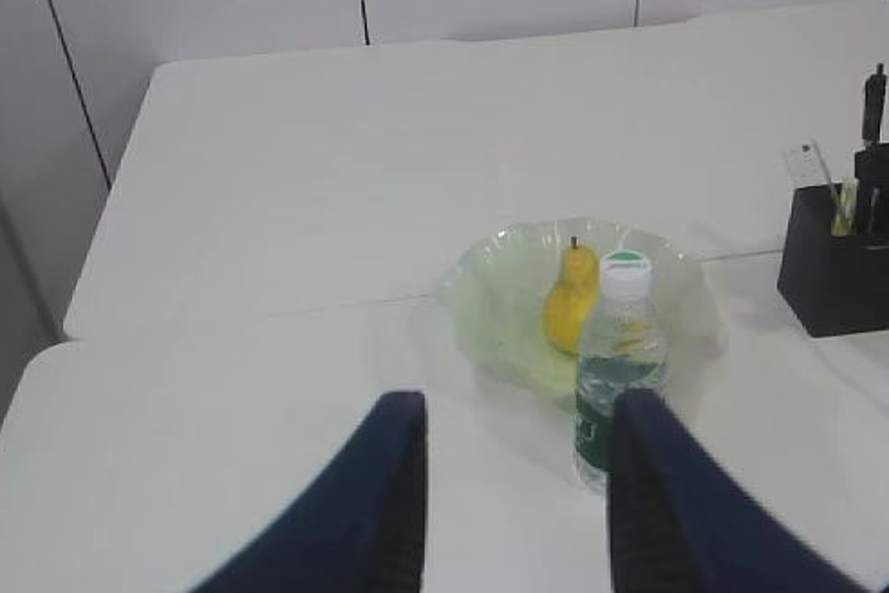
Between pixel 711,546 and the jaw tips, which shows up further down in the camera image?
pixel 711,546
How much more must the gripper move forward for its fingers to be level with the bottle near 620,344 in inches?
15.0
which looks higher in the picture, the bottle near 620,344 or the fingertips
the bottle near 620,344
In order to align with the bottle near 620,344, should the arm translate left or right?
right
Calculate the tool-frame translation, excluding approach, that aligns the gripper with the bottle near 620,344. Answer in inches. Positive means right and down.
[2.7, 7.7]
